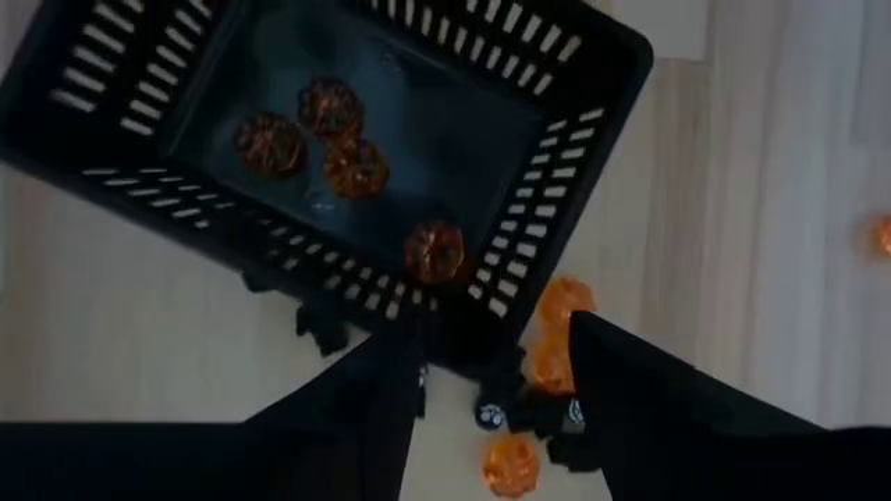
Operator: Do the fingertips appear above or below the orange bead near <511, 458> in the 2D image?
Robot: above
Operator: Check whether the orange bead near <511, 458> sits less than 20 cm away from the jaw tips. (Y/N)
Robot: Y
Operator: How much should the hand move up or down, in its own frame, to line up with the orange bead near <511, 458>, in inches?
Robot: down by 3.4 in
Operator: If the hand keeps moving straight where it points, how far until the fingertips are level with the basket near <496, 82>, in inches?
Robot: 3.6 in
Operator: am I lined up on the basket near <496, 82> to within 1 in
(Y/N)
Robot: N
